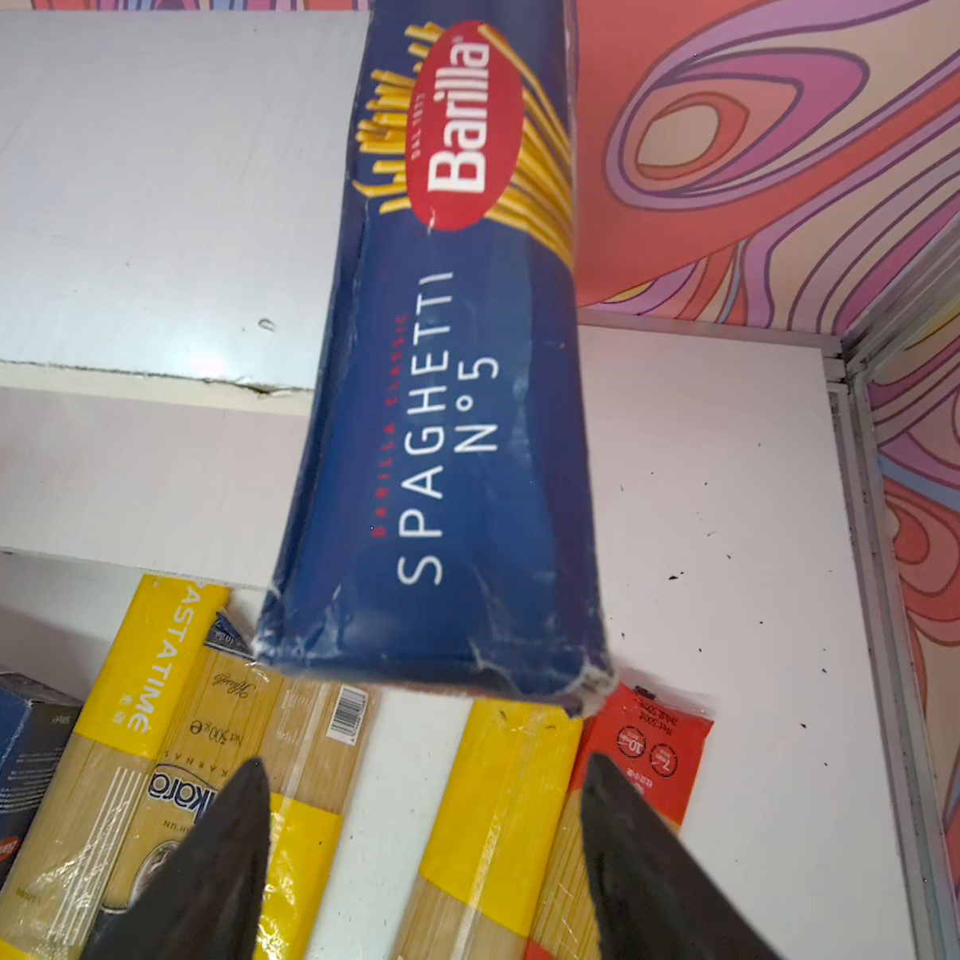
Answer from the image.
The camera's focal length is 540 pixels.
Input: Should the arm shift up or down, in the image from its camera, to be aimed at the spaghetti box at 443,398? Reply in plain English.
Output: Up from the camera's view.
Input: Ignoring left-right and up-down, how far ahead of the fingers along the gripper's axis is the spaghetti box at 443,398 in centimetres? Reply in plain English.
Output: That'd be 4.3 cm.
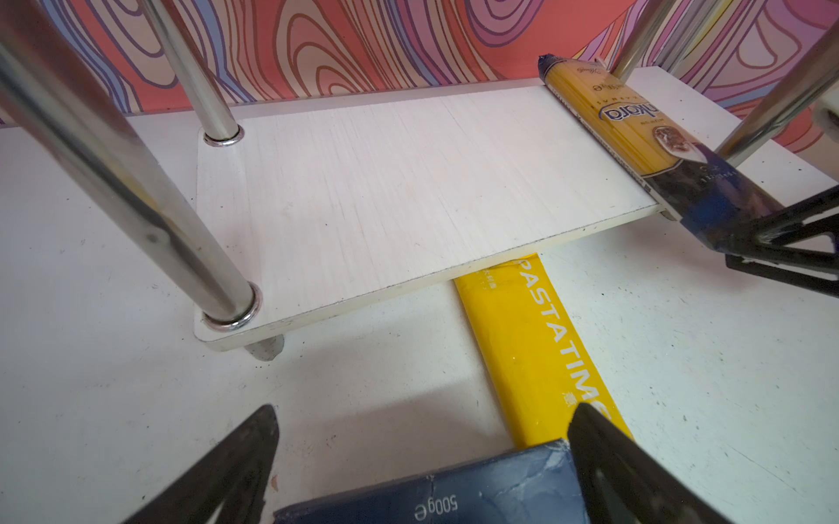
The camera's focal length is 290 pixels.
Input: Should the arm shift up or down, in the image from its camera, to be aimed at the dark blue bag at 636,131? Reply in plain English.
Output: Up from the camera's view.
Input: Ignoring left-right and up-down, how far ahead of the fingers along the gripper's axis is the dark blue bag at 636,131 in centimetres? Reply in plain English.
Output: That'd be 23.9 cm.
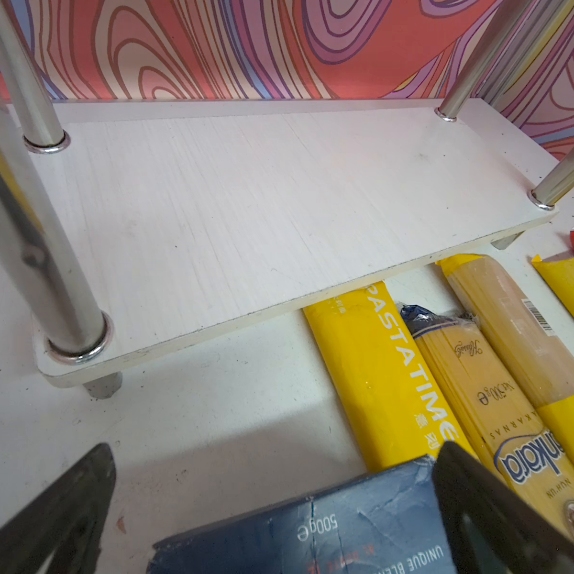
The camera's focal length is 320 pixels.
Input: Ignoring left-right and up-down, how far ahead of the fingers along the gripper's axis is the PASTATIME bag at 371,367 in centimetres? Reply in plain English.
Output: That'd be 12.5 cm.
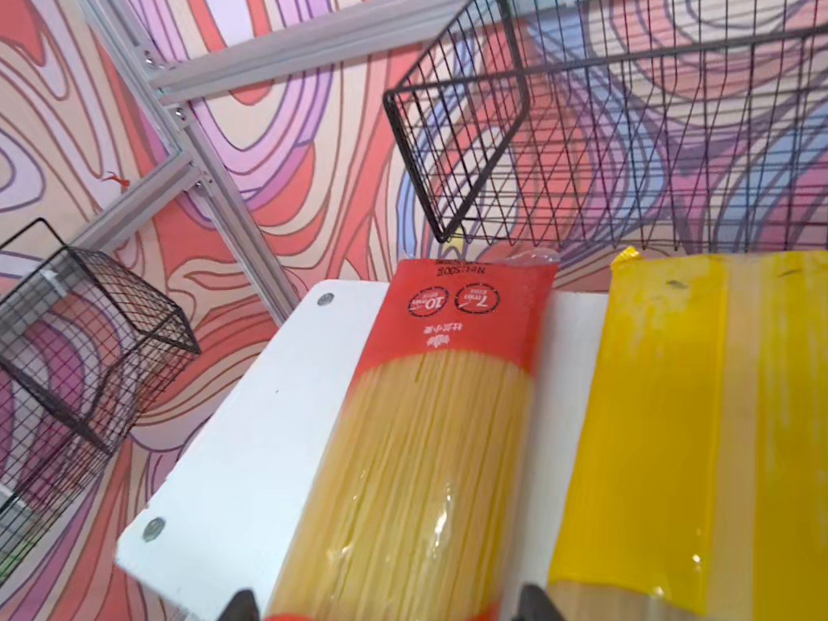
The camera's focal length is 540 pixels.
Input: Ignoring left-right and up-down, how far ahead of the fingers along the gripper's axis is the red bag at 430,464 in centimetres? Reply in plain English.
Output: That'd be 8.7 cm.
